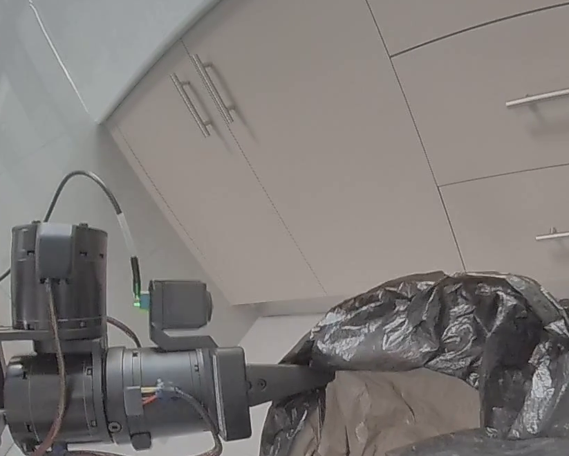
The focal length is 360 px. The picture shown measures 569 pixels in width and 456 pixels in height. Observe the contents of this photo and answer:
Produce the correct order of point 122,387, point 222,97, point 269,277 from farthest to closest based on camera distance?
point 269,277 → point 222,97 → point 122,387

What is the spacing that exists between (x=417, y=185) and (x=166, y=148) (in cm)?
61.7

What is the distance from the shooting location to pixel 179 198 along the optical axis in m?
1.009

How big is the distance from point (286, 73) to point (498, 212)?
1.426 feet

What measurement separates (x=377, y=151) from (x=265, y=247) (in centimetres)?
41.7

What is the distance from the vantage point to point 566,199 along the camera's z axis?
0.447 meters

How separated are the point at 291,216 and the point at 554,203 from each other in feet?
1.752

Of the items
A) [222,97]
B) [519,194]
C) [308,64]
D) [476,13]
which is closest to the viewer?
[476,13]

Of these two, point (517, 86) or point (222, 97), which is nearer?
point (517, 86)

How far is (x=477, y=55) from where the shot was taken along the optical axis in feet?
1.441

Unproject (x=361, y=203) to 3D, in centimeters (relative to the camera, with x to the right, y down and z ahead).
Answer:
(14.6, -5.0, 69.1)

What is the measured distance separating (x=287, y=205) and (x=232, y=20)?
1.241ft

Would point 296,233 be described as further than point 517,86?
Yes

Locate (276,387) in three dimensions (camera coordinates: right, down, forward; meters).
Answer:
(-0.008, 0.095, 0.207)

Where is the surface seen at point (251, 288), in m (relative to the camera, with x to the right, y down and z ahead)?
(-0.100, 0.172, 1.071)

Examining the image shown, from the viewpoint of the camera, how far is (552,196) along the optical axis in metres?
0.460

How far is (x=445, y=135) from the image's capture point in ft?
1.724

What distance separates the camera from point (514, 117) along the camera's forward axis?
44.6 centimetres

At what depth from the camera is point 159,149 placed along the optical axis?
939mm

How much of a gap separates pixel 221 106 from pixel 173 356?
62.1cm

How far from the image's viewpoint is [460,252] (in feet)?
2.012

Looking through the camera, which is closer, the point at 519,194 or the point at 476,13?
the point at 476,13

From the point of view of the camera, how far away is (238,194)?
2.867 ft
